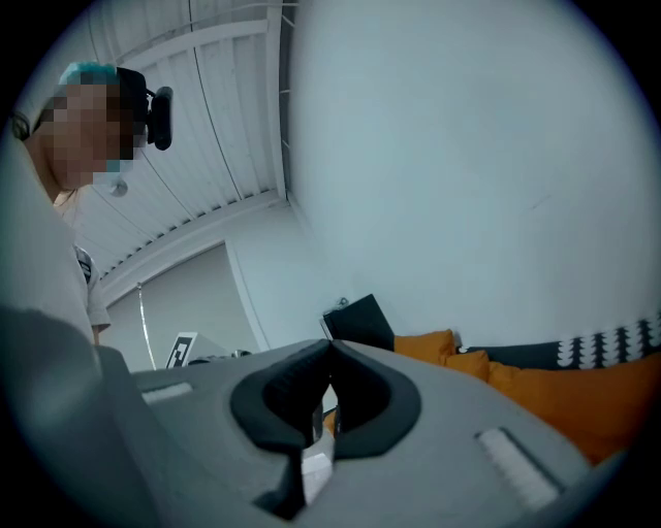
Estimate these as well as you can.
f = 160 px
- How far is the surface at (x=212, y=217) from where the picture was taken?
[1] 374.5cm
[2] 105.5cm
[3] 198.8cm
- [3]
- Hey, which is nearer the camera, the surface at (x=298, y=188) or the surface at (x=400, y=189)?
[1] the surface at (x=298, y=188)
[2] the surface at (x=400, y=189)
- [2]
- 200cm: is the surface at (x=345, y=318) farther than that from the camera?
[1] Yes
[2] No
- [2]
